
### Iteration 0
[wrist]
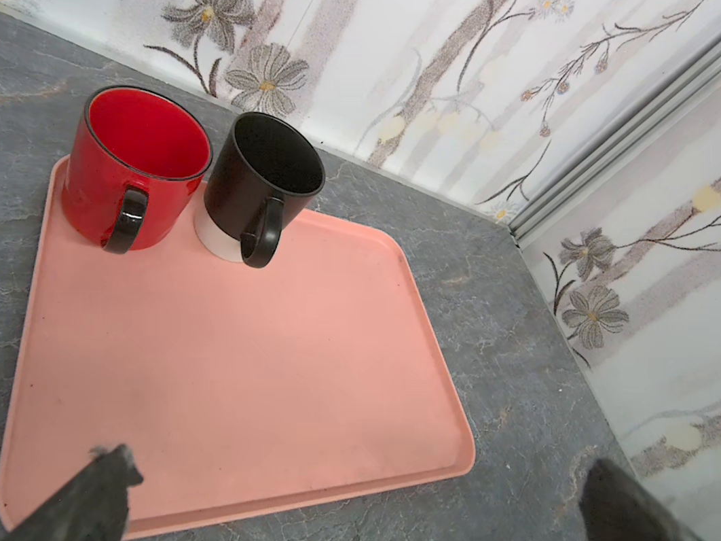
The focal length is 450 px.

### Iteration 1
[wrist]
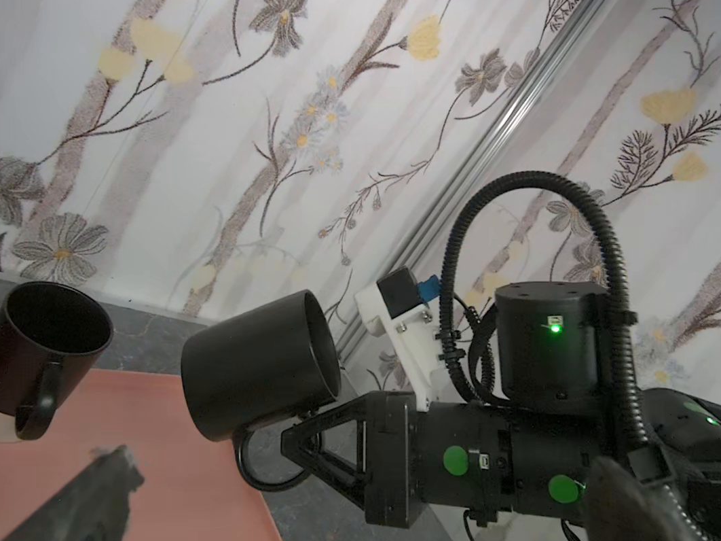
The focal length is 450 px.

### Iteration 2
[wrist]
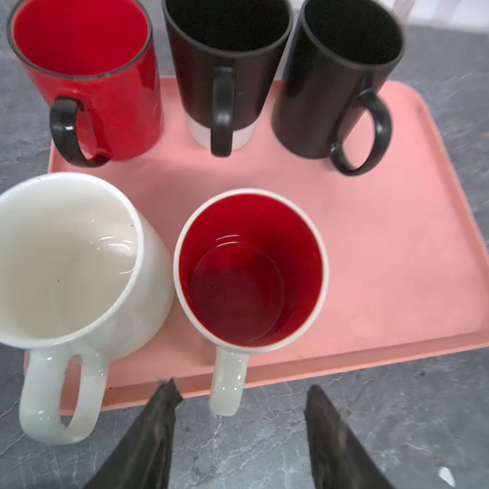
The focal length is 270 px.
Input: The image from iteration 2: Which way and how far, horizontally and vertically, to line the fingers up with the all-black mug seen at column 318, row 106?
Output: 6.6 cm right and 8.0 cm up.
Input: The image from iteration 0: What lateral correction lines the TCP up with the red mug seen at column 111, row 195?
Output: 16.1 cm left.
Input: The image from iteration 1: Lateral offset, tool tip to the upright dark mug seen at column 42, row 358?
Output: 24.0 cm left.
